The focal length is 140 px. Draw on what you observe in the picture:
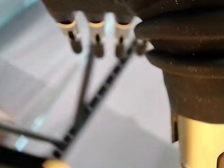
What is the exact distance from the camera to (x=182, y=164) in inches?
4.02

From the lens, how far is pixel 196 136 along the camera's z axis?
76mm

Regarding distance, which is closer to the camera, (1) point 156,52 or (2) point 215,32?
(2) point 215,32

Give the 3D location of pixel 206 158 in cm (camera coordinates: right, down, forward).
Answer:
(5.4, 4.3, 8.4)

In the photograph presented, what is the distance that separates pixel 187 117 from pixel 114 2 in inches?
2.78

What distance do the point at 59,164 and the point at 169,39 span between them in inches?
8.82

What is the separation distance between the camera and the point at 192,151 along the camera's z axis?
84mm

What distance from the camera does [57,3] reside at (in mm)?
76

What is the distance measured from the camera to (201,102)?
0.209ft

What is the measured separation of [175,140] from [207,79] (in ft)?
0.204

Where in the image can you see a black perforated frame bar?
(85, 107)

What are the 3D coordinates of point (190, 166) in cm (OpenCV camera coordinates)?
(5.2, 5.5, 9.5)

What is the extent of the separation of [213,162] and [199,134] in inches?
1.03

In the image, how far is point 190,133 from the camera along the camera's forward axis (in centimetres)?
7.7

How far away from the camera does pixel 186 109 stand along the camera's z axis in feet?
0.233

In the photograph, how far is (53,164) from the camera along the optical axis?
7.69 inches
